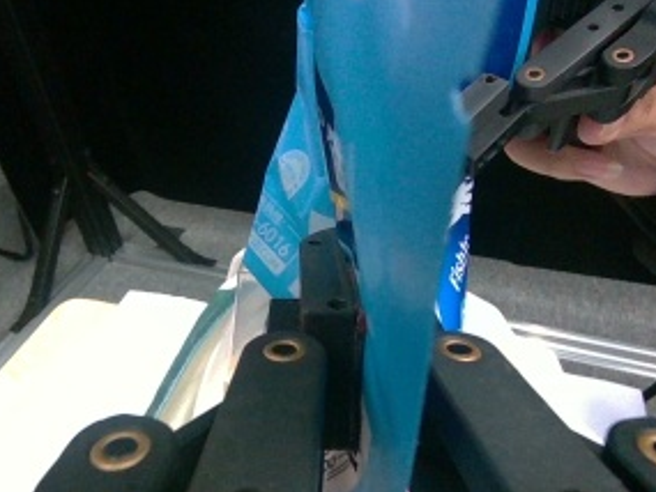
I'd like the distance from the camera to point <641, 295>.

Approximately 138.2 centimetres.

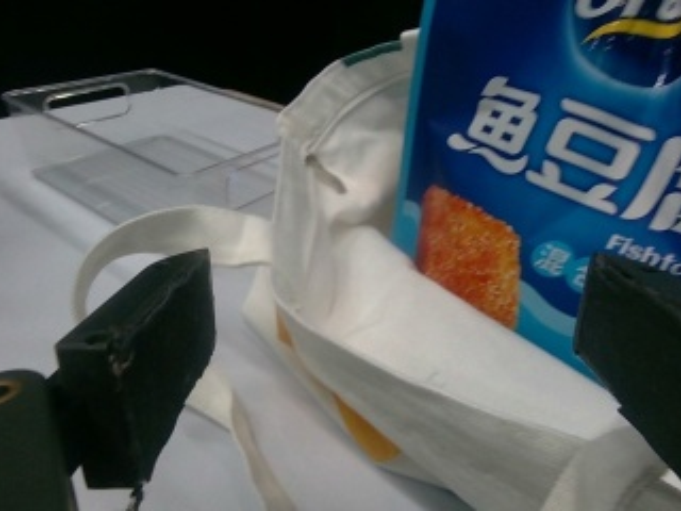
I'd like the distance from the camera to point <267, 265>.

Approximately 18.1 centimetres.

